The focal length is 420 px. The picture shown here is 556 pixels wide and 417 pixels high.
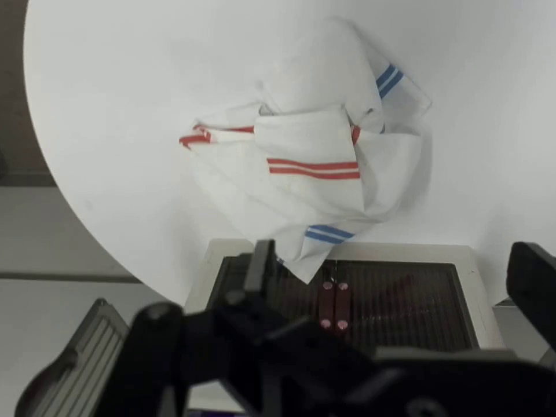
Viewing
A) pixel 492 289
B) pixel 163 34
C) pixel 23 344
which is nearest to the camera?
pixel 163 34

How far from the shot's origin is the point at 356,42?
1.760 ft

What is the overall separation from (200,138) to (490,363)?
581 mm

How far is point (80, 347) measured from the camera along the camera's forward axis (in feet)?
1.341

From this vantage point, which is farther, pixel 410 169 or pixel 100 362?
pixel 410 169

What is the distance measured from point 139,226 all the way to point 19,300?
0.583 metres

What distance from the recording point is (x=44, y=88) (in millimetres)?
685

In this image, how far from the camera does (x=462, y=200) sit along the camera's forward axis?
2.230ft

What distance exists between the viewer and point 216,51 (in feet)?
1.975

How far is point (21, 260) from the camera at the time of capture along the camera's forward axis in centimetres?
131.2

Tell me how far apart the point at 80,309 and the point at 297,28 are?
915 mm

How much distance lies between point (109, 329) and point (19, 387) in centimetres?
69.2

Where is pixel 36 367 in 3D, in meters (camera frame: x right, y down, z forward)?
(-0.540, 0.357, 0.998)

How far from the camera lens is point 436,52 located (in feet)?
1.826

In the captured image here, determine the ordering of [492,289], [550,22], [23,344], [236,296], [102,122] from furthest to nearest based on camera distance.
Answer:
[23,344] → [492,289] → [102,122] → [550,22] → [236,296]

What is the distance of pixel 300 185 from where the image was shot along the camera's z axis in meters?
0.614

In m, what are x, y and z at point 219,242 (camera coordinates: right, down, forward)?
(-0.107, 0.064, 0.792)

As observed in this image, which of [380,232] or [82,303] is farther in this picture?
[82,303]

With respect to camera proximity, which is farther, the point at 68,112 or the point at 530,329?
the point at 530,329

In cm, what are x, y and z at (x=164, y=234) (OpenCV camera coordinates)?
(-21.4, 4.9, 82.3)

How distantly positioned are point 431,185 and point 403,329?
0.772 feet

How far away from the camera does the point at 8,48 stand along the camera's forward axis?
1519mm
